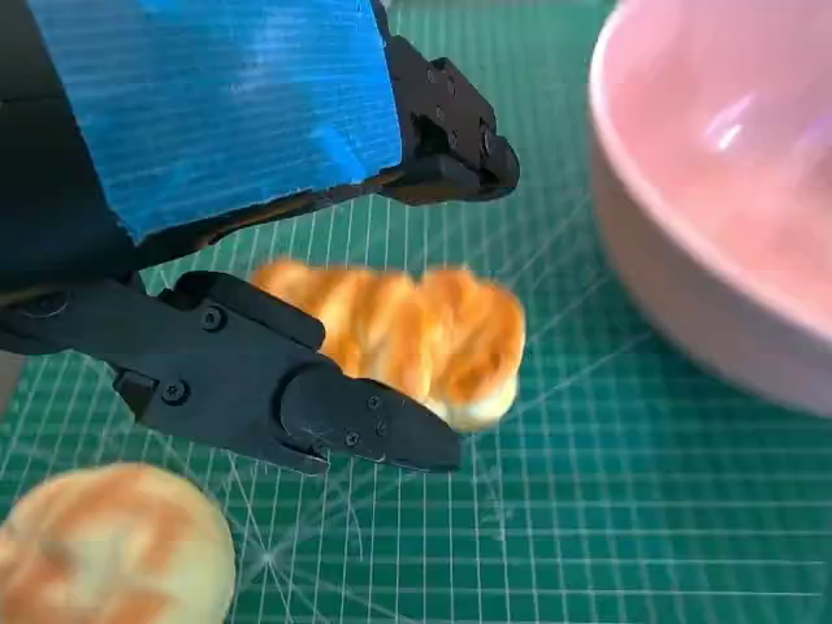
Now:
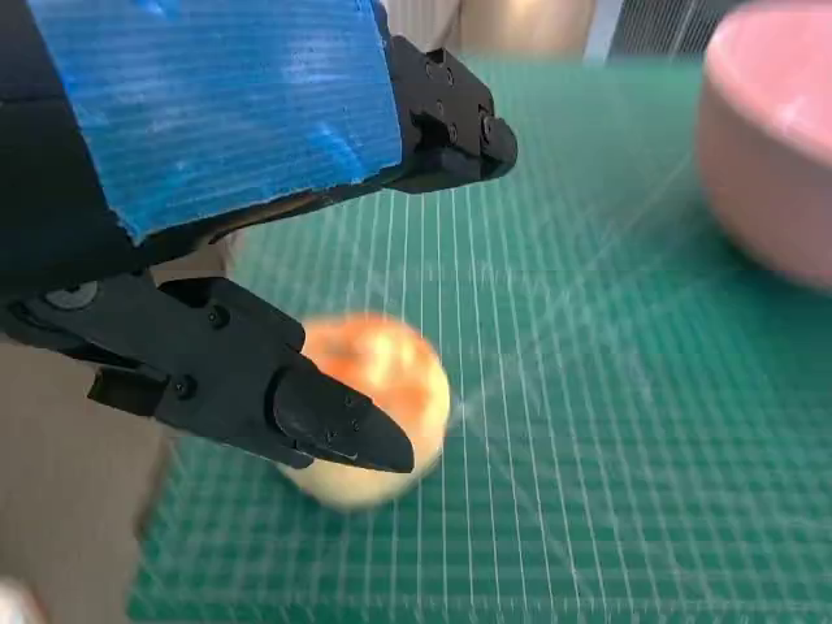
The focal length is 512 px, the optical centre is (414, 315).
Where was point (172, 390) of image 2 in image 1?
on the gripper
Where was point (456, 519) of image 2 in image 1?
out of view
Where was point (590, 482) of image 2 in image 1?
out of view
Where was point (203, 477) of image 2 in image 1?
out of view
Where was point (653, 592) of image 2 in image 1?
out of view
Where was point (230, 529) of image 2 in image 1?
out of view
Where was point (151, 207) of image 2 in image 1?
on the gripper
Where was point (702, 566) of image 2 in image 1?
out of view
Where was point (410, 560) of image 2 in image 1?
out of view
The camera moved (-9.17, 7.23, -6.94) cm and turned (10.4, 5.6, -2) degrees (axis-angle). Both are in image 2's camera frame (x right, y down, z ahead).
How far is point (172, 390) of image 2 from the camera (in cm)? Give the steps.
Match in image 1: it moves with the camera, so can't triangulate
Estimated depth ~ 7.8 cm
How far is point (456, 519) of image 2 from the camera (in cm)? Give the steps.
Match in image 1: out of view, so can't triangulate
Estimated depth ~ 20.1 cm
